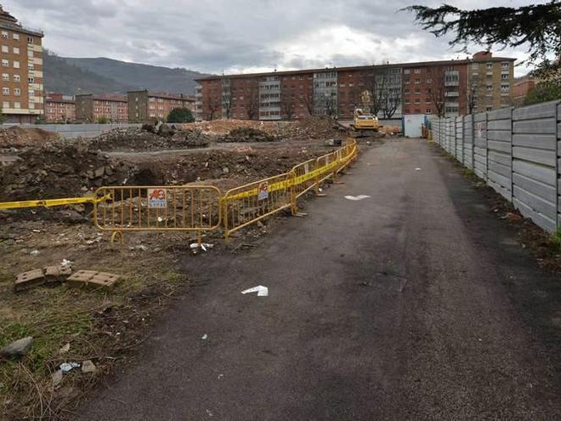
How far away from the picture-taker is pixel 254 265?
686cm

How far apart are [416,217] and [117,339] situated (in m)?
7.33

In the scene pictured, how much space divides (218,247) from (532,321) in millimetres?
4736

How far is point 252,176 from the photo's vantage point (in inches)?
726

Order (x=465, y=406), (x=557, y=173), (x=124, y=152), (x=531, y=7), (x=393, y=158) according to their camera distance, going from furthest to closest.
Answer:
(x=124, y=152)
(x=393, y=158)
(x=531, y=7)
(x=557, y=173)
(x=465, y=406)

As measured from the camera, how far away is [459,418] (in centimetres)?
318

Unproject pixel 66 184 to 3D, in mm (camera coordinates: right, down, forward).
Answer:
(-6843, -816, 15181)

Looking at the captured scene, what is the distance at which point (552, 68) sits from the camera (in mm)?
12218

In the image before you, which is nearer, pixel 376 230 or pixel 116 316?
pixel 116 316

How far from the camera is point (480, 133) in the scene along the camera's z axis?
1559 cm

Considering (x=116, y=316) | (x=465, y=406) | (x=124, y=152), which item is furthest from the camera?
(x=124, y=152)

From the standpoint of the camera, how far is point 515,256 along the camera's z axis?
7.05 metres

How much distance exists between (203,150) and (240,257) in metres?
26.5

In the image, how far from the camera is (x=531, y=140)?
870 centimetres

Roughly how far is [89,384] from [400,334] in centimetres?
276

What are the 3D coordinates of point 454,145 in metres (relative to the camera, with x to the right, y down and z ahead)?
(8.99, -3.39, 24.66)

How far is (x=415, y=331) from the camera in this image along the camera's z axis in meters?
4.56

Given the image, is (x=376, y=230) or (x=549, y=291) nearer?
(x=549, y=291)

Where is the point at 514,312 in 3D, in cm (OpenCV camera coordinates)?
(244, 106, 497)

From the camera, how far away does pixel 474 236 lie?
8433 millimetres

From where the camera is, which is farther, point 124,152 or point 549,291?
point 124,152

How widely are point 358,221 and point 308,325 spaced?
534 cm

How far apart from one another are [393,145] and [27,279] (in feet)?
115
